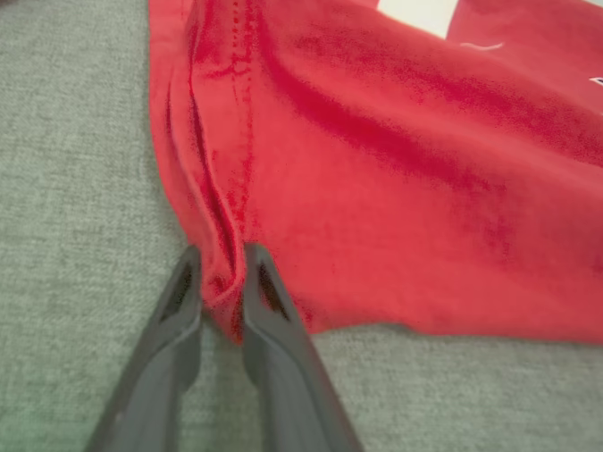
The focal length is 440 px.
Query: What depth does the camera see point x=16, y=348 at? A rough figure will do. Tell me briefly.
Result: It's 73 millimeters away.
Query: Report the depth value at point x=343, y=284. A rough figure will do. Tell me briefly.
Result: 106 millimeters, roughly.
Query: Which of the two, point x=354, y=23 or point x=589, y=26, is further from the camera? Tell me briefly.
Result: Point x=589, y=26, I'd say.
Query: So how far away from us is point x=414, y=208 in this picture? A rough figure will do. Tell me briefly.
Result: Depth: 125 millimeters.
